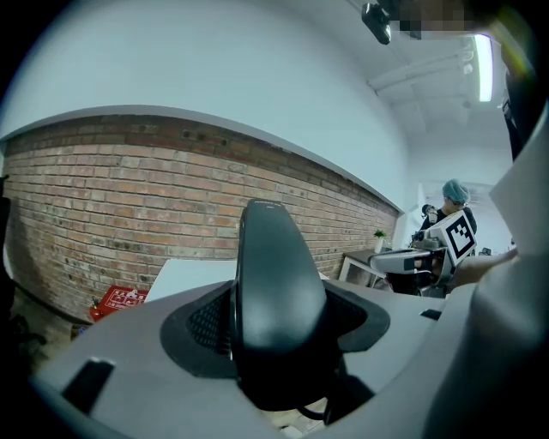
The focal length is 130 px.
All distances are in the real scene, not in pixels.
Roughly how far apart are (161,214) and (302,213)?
79.8 centimetres

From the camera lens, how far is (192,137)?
498 mm

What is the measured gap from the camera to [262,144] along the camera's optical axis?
25.93 inches

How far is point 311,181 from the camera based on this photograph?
84.9 cm

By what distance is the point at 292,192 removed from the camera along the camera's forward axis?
796 mm

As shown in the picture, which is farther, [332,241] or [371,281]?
[371,281]

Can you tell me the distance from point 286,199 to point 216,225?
1.410 feet

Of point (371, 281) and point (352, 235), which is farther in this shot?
point (371, 281)

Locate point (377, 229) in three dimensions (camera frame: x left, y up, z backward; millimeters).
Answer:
(-1385, -147, -1491)

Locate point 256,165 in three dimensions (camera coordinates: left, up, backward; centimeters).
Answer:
(9.7, 29.0, -66.7)

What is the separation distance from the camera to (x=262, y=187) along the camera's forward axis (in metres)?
0.70

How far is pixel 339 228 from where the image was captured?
3.489 feet

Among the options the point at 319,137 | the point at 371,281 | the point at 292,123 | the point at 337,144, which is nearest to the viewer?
the point at 292,123

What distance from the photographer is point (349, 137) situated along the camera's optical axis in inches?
31.36

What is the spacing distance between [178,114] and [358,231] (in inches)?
65.90

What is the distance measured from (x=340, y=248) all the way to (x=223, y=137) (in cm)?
124.6

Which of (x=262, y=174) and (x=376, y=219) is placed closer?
(x=262, y=174)

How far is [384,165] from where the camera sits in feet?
3.70

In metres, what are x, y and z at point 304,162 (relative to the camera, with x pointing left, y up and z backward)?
(-0.198, 0.370, -0.802)

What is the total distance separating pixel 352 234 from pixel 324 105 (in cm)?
114.2

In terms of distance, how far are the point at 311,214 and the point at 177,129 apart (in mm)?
935

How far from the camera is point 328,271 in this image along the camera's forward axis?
42.92 inches

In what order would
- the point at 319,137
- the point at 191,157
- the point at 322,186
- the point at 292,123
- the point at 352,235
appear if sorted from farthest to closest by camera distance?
the point at 352,235, the point at 322,186, the point at 319,137, the point at 292,123, the point at 191,157
